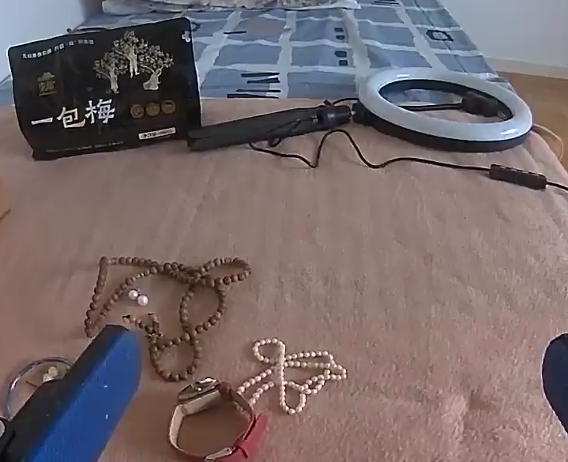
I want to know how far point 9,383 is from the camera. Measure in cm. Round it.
32
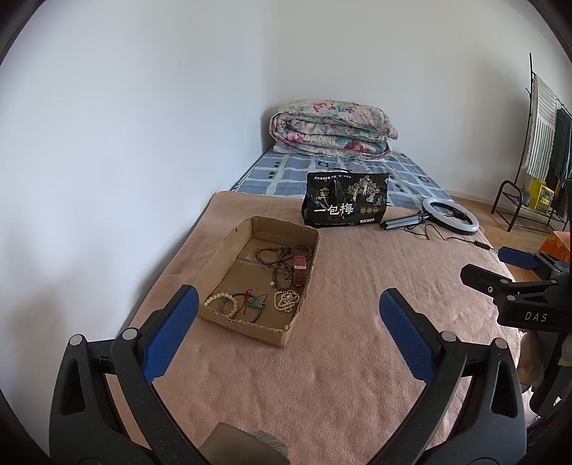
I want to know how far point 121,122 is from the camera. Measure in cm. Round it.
27
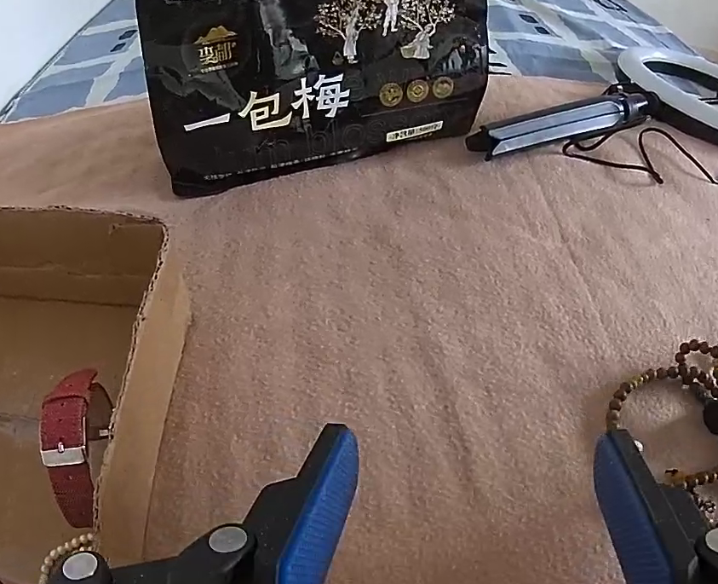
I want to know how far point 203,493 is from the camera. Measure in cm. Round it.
21
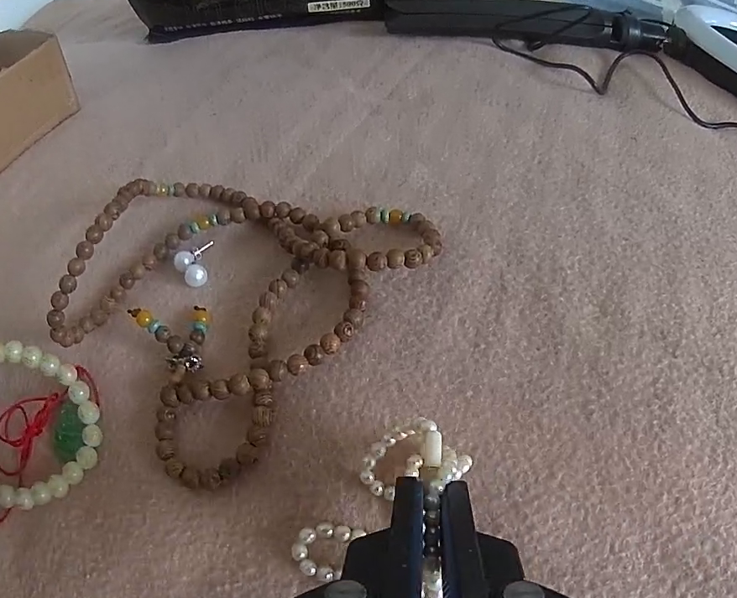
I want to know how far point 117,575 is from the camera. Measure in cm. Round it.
13
